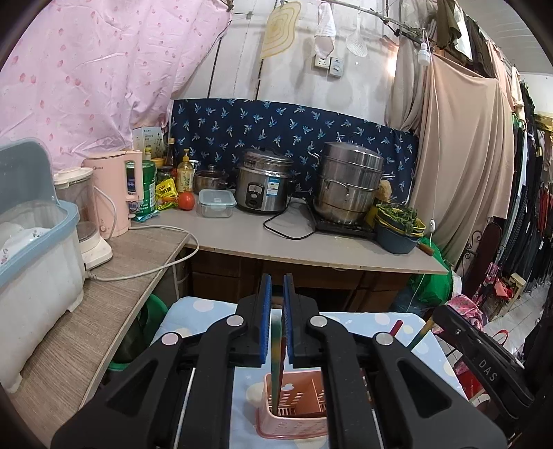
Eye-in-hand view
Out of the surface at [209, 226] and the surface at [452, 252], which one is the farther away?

The surface at [452, 252]

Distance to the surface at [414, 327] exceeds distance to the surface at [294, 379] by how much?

236 millimetres

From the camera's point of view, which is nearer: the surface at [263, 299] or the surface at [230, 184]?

The surface at [263, 299]

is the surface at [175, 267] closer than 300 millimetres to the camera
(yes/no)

No

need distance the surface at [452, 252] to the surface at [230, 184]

1499 millimetres

